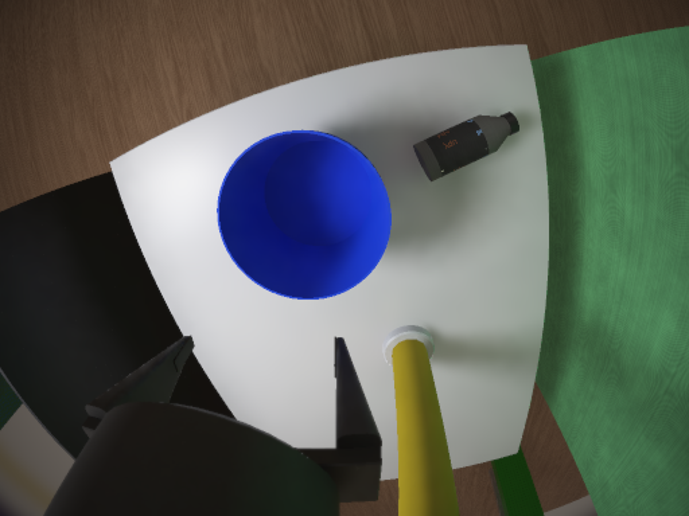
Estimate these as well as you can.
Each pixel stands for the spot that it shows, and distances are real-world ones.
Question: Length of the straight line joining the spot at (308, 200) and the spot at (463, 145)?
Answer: 22.2 cm

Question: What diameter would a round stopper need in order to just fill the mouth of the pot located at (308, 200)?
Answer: 18.2 cm

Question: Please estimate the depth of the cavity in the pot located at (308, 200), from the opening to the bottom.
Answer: 12.6 cm

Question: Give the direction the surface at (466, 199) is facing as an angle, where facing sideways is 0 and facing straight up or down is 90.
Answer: 90°

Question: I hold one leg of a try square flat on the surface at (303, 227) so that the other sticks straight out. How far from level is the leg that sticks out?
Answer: 90°

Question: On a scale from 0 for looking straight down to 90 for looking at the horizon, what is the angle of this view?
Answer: 24°

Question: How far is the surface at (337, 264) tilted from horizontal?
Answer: 83°

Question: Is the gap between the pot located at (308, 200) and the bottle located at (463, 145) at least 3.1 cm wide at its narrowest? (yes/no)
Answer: yes

